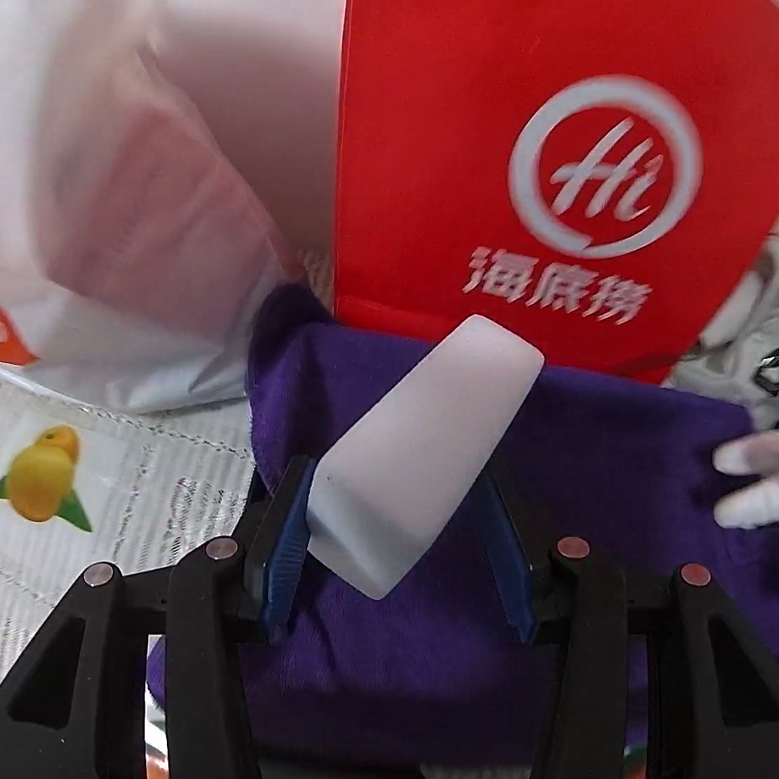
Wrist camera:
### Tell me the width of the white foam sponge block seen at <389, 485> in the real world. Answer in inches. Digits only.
1.3

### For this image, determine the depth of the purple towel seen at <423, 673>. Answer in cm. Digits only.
15.8

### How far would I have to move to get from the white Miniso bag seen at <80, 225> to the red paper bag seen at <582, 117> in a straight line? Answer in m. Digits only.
0.182

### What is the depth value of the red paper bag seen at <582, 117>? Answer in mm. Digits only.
133

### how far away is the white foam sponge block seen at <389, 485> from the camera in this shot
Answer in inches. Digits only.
3.8

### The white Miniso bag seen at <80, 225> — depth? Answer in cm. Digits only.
10.6

